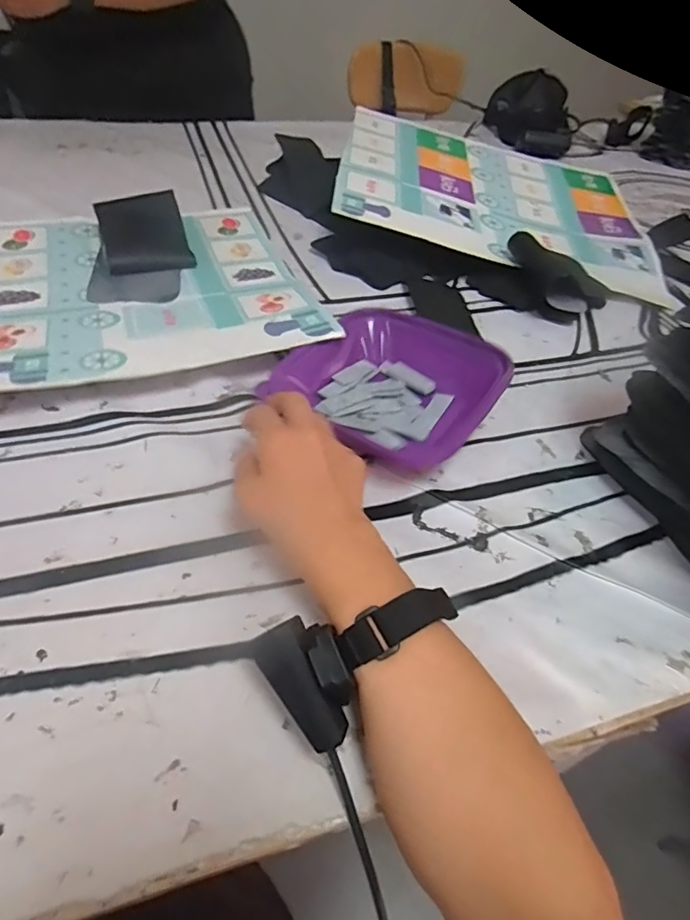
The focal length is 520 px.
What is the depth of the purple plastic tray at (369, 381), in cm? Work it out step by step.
Endpoints: (292, 351), (461, 447)
Real span ≈ 18.2 cm
Span in the image = √((461 − 292)² + (447 − 351)²) = 194 px
Depth = focal length × real span ÷ span in the image = 520 × 18.2 ÷ 194 = 48.8 cm
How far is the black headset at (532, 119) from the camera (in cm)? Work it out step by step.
Endpoints: (539, 68), (539, 157)
Real span ≈ 18.1 cm
Span in the image = 157 − 68 = 89 px
Depth = focal length × real span ÷ span in the image = 520 × 18.1 ÷ 89 = 105.8 cm
